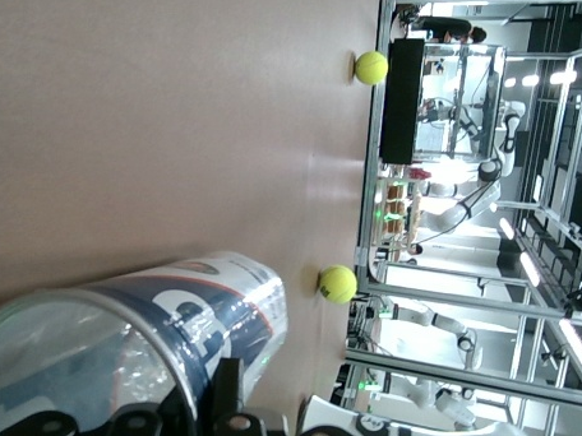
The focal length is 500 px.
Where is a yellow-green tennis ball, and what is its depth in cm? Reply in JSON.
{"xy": [336, 282], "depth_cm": 86.0}
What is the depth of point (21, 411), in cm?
17.1
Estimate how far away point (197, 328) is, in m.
0.160
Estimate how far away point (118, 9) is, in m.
0.225
